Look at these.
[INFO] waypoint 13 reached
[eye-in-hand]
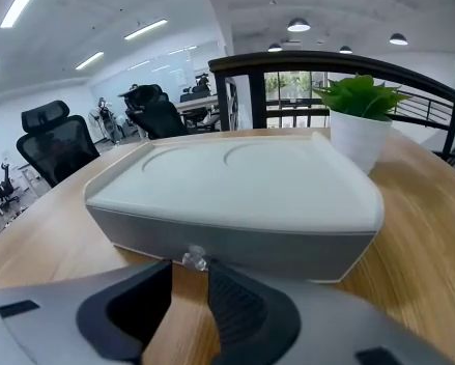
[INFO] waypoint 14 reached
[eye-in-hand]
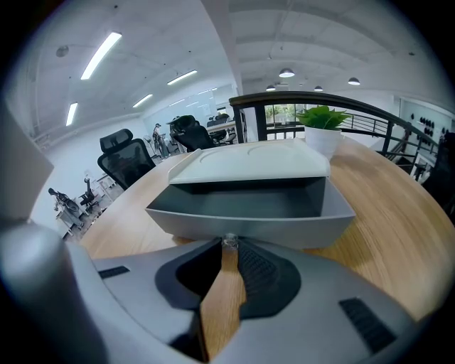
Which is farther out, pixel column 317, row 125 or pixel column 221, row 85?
pixel column 221, row 85
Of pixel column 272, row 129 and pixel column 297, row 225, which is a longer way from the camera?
pixel column 272, row 129
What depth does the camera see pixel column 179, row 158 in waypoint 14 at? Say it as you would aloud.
sixty centimetres
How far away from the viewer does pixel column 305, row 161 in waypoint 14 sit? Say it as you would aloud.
fourteen centimetres
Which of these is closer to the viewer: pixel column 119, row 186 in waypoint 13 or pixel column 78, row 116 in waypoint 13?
pixel column 119, row 186 in waypoint 13
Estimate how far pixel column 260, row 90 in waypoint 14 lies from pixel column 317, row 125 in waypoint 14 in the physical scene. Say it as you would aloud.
six hundred three centimetres
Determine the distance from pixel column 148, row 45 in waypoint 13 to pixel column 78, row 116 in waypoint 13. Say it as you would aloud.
four hundred thirty-eight centimetres
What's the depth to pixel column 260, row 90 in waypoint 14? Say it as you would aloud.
four hundred eleven centimetres
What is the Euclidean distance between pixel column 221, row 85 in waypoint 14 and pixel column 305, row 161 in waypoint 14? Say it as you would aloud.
five hundred eleven centimetres
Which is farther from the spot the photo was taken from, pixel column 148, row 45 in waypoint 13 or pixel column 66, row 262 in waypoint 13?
pixel column 148, row 45 in waypoint 13
